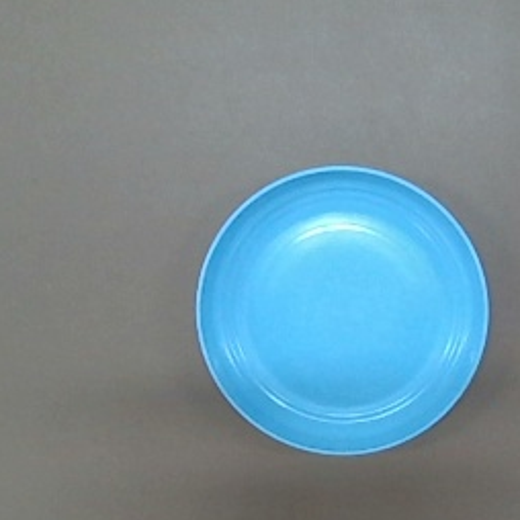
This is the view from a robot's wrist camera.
What's the actual width across the blue plate @ 342,306?
[A] 92 mm
[B] 197 mm
B
Need depth of the blue plate @ 342,306 from the camera.
[A] 254 mm
[B] 552 mm
[C] 1198 mm
B
